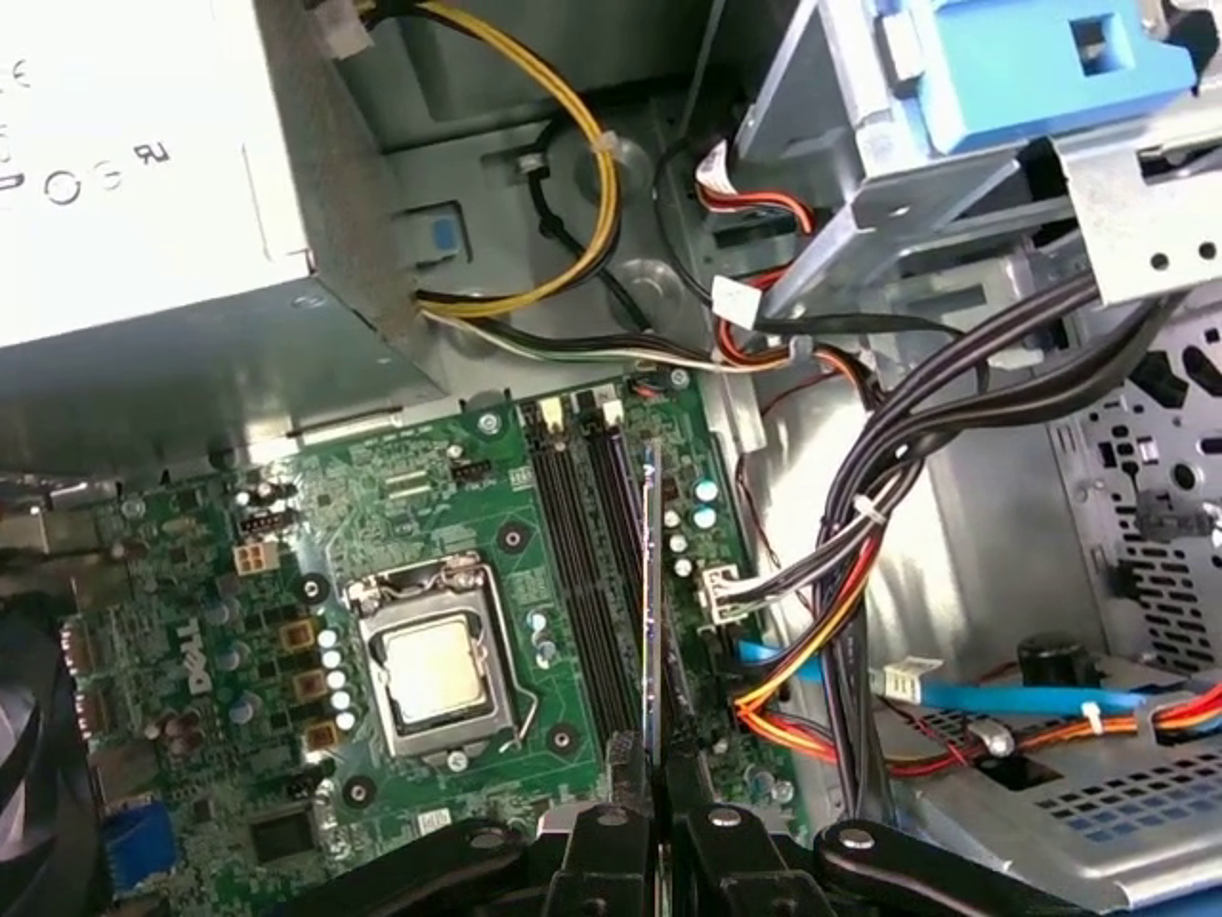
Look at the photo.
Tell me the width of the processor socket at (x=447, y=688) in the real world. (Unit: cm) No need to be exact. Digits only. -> 5
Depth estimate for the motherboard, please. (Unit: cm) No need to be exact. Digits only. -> 27
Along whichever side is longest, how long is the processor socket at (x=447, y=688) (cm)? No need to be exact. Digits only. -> 7
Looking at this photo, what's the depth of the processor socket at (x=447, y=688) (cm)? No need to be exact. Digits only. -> 27
